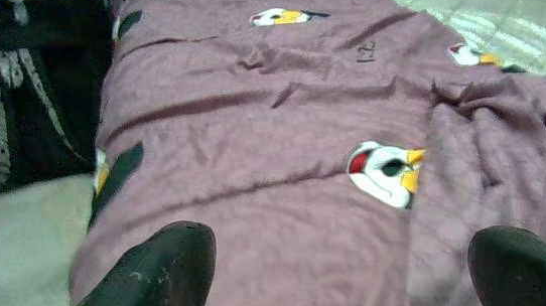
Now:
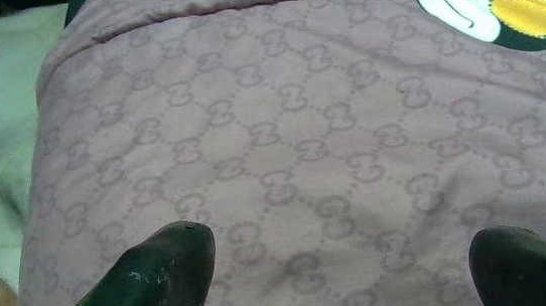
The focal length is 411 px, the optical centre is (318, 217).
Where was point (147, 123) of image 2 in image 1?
hidden
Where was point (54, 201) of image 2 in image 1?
out of view
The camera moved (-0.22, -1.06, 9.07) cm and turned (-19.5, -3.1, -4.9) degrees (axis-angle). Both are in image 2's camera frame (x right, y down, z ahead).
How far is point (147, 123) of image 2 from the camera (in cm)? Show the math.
Match in image 1: hidden, so can't triangulate
Depth by eye ≈ 17.6 cm
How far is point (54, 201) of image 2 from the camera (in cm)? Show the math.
Match in image 1: out of view, so can't triangulate
Depth by eye ≈ 17.8 cm
